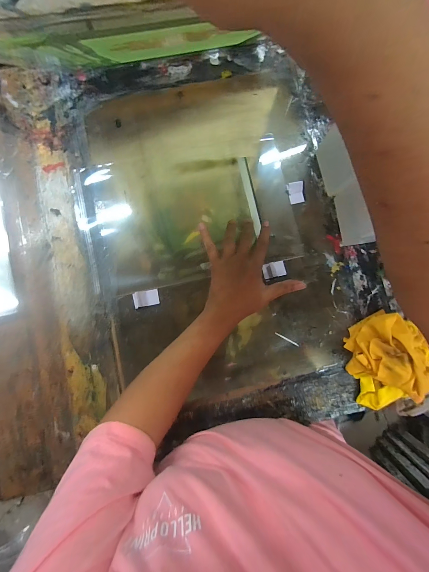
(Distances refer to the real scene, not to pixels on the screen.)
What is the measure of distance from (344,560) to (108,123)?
0.641m

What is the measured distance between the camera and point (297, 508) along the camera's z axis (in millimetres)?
210

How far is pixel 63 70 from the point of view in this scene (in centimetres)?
46.4

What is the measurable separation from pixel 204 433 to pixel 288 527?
19.0cm

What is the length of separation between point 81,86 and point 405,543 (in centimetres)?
73.6

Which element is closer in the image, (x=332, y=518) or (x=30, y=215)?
(x=332, y=518)

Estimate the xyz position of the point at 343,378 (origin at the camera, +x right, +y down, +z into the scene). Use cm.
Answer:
(22.4, 15.9, 42.6)

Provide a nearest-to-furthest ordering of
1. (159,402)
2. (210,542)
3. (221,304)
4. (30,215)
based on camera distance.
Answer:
(210,542)
(159,402)
(221,304)
(30,215)

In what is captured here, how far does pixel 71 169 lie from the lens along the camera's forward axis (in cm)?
45.0

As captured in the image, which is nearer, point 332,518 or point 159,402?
point 332,518

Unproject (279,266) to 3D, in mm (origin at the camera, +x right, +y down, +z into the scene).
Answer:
(117, -35, 439)

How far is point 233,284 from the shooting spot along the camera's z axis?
0.382 m

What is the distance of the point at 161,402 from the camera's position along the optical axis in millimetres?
328

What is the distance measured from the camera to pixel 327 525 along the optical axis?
0.192 meters

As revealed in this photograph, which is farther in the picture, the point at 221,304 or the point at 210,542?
the point at 221,304

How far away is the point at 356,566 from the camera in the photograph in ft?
0.541

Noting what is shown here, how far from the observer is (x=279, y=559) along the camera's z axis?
176 millimetres

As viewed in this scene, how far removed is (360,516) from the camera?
0.628 feet

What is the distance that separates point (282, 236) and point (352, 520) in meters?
0.406

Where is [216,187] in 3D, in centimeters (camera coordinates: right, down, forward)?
(0.8, -43.4, 108.7)

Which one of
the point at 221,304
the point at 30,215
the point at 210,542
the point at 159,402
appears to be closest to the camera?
the point at 210,542

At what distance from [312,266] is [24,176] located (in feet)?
1.783

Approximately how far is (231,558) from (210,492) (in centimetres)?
5.7
